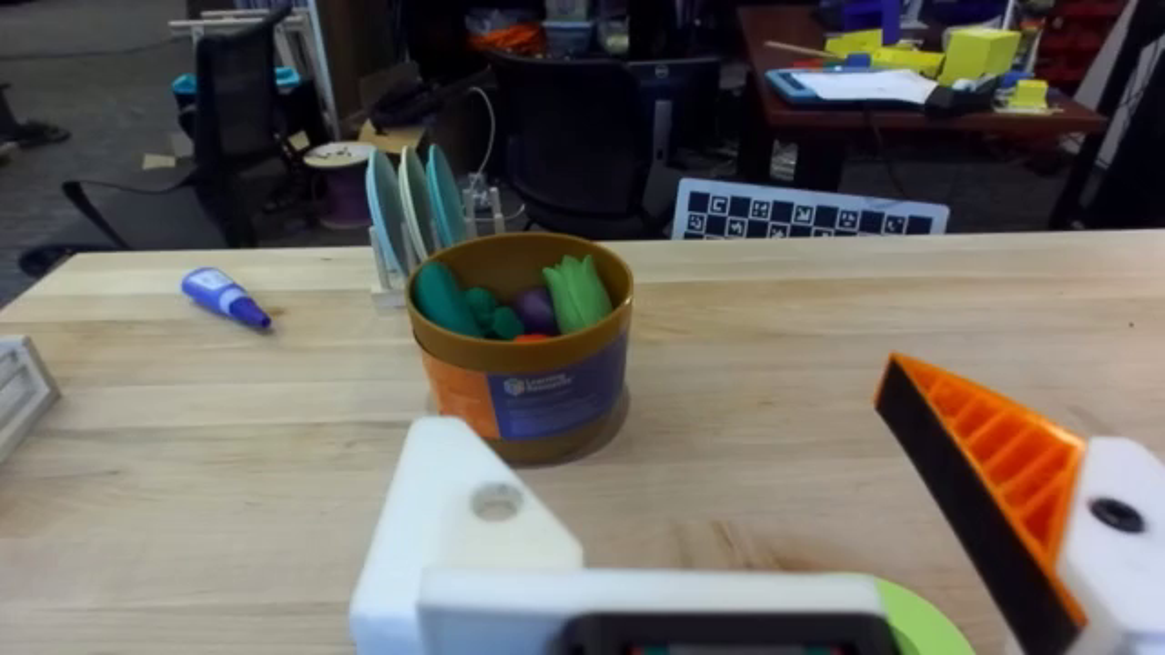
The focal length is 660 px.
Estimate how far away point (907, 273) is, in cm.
60.9
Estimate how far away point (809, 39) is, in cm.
201.3
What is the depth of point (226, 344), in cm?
52.8
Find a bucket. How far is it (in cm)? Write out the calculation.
Position in the image: (536, 392)
Opposite edges: (421, 348), (625, 348)
Size in the image = 625 - 421 = 204 px
Actual size ≈ 11.8 cm
Distance from the camera = focal length × actual size / size in the image = 660 × 11.8 / 204 = 38.2 cm
